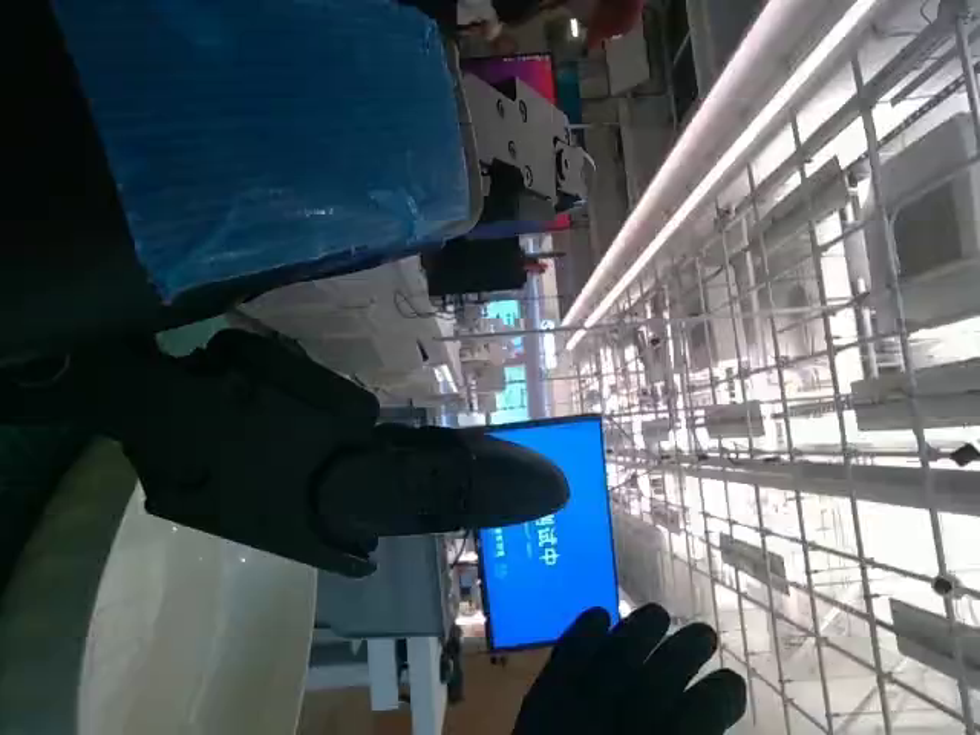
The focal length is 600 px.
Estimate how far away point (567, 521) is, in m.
1.42
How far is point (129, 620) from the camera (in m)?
0.29
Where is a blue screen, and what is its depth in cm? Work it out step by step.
Location: (544, 536)
Endpoints: (478, 539), (611, 528)
Size in the image = √((611 - 478)² + (539 - 528)²) = 133 px
Physical size ≈ 31.5 cm
Depth = focal length × physical size / size in the image = 600 × 31.5 / 133 = 142.1 cm
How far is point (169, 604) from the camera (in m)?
0.33
